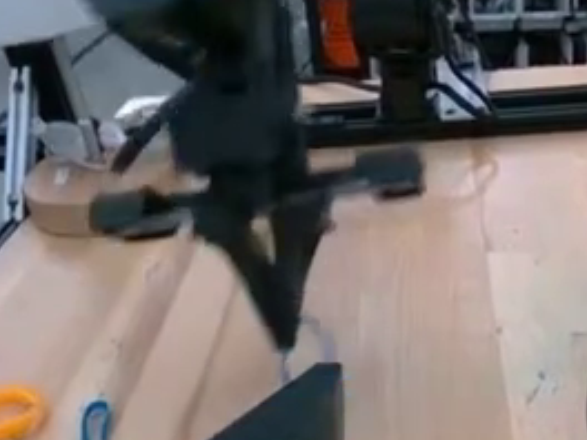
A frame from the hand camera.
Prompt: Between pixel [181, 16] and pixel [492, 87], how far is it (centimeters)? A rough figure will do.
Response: 55

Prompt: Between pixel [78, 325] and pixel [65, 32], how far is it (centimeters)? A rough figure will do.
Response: 23

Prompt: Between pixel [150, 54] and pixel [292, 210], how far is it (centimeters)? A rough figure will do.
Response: 10

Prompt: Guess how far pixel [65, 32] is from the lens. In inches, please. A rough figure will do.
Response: 23

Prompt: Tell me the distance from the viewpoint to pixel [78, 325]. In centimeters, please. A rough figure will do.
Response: 55

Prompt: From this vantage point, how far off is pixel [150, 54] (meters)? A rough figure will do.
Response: 0.36

